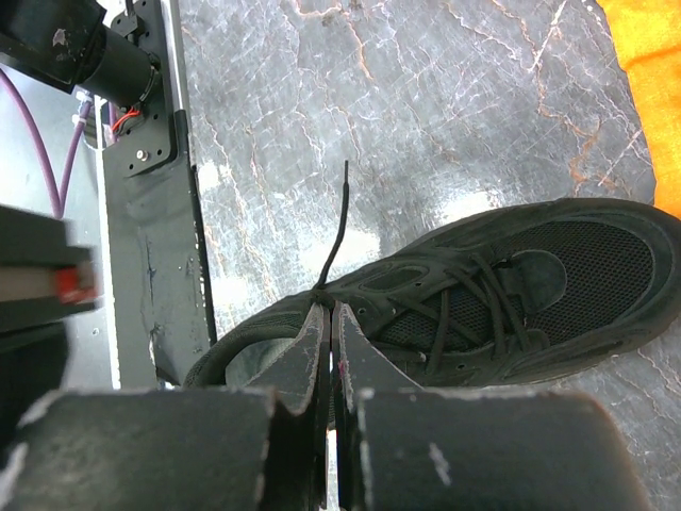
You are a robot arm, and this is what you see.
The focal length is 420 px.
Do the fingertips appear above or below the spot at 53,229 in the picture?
below
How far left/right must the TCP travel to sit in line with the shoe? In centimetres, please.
9.0 right
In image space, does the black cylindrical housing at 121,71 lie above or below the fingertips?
above
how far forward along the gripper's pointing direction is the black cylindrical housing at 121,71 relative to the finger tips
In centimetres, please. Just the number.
30.3
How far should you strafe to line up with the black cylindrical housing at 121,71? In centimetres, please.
19.9 left
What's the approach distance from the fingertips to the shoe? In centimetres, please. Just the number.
3.0
